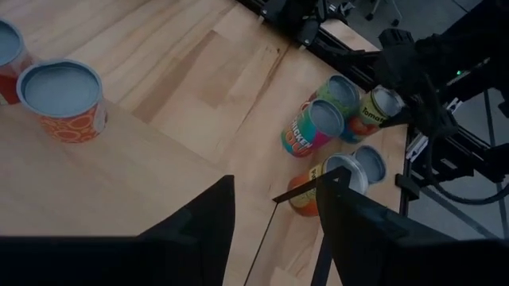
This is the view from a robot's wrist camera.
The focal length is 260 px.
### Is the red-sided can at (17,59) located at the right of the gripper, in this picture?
No.

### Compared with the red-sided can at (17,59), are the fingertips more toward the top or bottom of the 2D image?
Bottom.

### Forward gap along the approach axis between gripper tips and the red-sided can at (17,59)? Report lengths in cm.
Around 15.1 centimetres.

